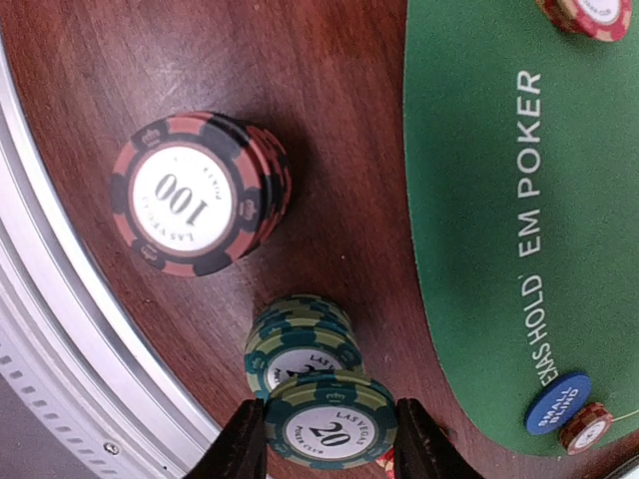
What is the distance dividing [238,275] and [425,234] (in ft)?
0.222

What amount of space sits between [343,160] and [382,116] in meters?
0.019

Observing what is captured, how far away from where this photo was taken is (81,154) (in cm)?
10.0

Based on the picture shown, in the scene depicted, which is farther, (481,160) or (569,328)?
(569,328)

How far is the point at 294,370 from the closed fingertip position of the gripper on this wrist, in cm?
2.0

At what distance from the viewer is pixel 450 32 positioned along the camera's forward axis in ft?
0.300

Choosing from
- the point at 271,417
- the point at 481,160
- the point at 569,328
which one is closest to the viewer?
the point at 271,417

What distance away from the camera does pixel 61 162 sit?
10.0 centimetres

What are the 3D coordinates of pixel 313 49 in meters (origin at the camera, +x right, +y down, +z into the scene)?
(-0.004, -0.059, 0.095)

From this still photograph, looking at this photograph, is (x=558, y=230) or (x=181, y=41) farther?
(x=558, y=230)

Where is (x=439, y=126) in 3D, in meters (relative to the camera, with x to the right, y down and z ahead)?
(0.037, -0.036, 0.102)

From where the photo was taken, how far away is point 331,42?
0.309ft

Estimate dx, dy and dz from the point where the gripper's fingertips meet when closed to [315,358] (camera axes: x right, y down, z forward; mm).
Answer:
(-5, -16, 10)

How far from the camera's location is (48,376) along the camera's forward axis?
0.130 metres

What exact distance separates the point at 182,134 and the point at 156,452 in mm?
179

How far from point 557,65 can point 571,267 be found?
3.37 inches

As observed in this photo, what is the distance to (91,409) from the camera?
0.138 meters

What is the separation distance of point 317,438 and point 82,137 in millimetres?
129

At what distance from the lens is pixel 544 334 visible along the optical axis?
0.436 feet

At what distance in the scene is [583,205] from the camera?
11.3cm

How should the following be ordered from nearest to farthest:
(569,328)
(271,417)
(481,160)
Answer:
(271,417), (481,160), (569,328)

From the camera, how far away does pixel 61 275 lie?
114 mm

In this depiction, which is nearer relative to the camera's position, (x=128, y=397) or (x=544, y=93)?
(x=544, y=93)

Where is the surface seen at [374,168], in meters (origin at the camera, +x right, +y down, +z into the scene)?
(0.016, -0.022, 0.108)

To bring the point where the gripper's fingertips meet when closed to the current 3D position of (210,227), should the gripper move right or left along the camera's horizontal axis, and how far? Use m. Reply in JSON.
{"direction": "left", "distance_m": 0.028}

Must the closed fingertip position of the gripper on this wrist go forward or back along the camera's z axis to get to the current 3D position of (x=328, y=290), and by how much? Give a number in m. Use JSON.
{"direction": "forward", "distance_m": 0.029}

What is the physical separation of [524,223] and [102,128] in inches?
6.27
